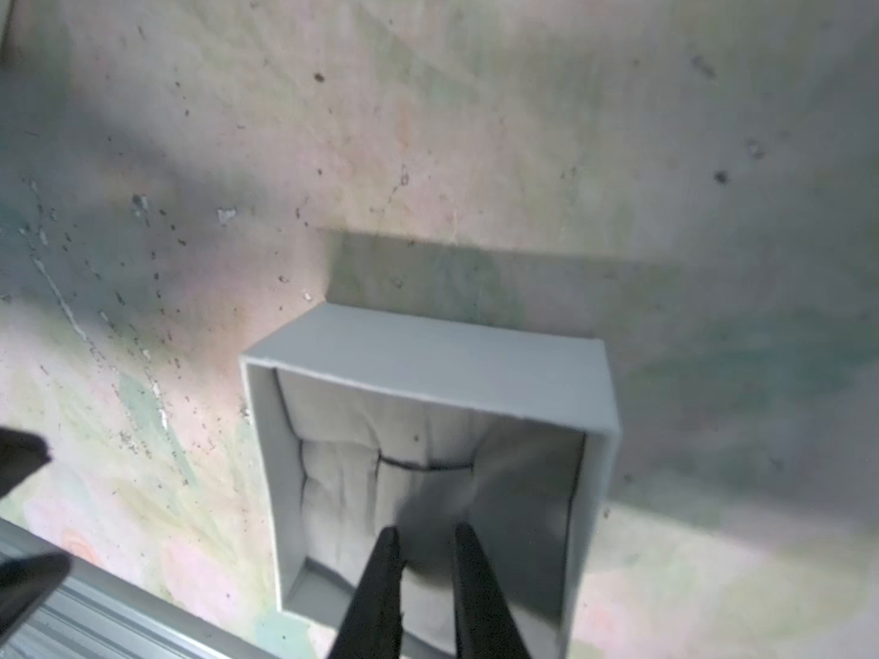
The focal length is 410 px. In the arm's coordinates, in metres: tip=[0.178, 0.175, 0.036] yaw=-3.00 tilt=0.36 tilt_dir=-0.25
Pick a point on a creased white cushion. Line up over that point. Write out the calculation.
Creased white cushion: pixel (346, 468)
Spot straight below the gripper: (419, 542)
Offset right in the image ≈ -0.020 m
Offset up in the image ≈ 0.012 m
Image right, in the arm's axes = (cos(yaw), sin(yaw)) = (cos(-3.00), sin(-3.00)) = (-0.990, -0.141)
Image up, in the arm's axes = (-sin(yaw), cos(yaw)) = (0.141, -0.990)
Move = offset right × image right + offset up × image up = -0.020 × (-0.990, -0.141) + 0.012 × (0.141, -0.990) = (0.021, -0.009) m
Target = tip + move = (0.178, 0.175) + (0.021, -0.009) = (0.199, 0.166) m
Length of the move = √(0.021² + (-0.009)²) = 0.023 m
Lined up to begin with (within 0.02 m)? 0.023 ≥ 0.02, so no
